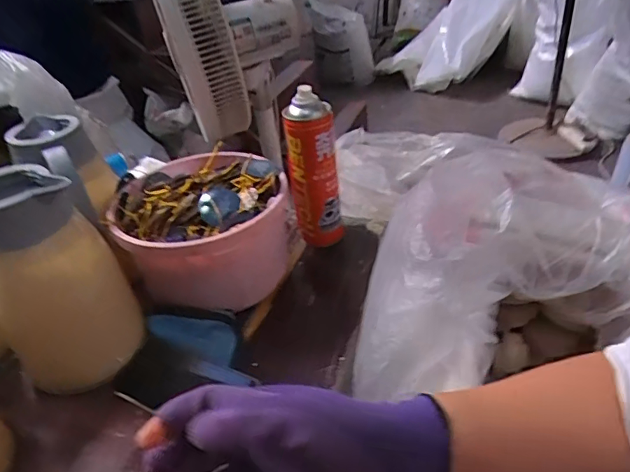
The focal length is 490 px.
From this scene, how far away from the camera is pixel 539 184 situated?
2.303 feet

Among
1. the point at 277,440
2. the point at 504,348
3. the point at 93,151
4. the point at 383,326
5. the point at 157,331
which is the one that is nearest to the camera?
the point at 277,440

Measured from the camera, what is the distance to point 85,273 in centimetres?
54.0

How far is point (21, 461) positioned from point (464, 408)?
1.464ft

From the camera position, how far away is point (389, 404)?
0.982 feet

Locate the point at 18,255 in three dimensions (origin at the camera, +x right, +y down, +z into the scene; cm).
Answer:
(-29.2, 1.9, 48.5)

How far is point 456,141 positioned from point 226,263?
1107mm

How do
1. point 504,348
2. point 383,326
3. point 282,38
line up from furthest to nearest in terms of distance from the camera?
point 282,38
point 504,348
point 383,326

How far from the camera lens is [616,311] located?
1.955 ft

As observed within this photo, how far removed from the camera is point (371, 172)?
1.354m

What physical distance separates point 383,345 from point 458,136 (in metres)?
1.129

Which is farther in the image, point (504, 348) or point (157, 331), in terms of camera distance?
point (504, 348)

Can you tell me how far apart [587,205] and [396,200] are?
1.972ft

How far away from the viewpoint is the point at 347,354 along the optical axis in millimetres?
571

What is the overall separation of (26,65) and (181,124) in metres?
1.238

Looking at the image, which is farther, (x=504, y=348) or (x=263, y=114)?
(x=263, y=114)

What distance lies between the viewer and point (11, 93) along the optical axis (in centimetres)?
118.2

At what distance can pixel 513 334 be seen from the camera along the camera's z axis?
2.503 feet

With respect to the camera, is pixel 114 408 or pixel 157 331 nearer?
pixel 114 408

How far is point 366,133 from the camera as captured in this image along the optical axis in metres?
1.651

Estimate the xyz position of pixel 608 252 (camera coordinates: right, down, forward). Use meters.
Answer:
(0.343, 0.020, 0.576)

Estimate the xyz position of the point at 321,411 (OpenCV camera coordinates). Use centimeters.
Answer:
(0.4, 9.6, 26.9)

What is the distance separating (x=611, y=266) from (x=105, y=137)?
1.396 m
